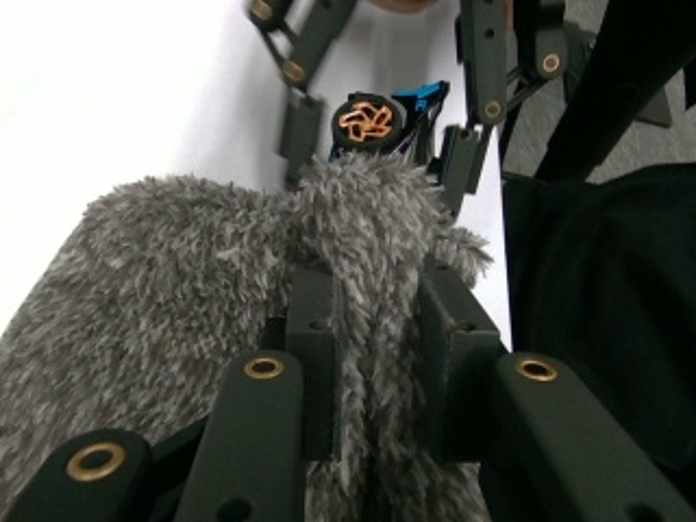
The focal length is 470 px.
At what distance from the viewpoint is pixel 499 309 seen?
0.201 m

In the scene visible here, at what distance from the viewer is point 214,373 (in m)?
0.105

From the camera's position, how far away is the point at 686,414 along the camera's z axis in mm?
245

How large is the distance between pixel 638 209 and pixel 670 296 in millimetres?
72

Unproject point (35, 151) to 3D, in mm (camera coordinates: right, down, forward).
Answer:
(-131, -46, 192)

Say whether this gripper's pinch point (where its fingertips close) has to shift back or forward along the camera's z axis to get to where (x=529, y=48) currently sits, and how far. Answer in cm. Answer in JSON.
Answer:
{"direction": "forward", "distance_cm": 4.0}

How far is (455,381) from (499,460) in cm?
1.3

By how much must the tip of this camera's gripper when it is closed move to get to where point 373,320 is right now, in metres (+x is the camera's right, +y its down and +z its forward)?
(0.000, 0.004, -0.021)

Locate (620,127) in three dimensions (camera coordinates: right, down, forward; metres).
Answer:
(0.260, -0.128, 0.459)

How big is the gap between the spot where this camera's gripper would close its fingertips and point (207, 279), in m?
0.042

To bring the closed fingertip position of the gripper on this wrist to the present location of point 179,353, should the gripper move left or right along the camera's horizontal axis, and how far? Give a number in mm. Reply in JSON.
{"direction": "left", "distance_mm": 45}

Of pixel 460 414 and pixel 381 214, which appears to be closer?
pixel 460 414

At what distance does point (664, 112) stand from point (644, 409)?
1240mm

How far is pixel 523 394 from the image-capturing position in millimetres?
66

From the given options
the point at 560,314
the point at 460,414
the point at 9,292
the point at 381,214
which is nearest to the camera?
the point at 460,414

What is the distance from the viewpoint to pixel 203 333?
11.2cm

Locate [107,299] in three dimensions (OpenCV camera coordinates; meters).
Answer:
(-0.066, 0.010, 0.126)

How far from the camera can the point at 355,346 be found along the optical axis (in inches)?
3.57

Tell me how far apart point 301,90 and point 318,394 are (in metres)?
0.115

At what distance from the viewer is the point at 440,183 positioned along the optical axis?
0.536 feet

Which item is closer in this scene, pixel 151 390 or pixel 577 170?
pixel 151 390

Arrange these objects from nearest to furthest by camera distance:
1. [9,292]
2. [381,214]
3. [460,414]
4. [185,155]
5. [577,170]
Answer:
[460,414] → [381,214] → [9,292] → [185,155] → [577,170]

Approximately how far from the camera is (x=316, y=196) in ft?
0.349

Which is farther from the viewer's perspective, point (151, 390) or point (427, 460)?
point (151, 390)

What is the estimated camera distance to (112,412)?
106 millimetres

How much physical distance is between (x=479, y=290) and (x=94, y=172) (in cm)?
17.0
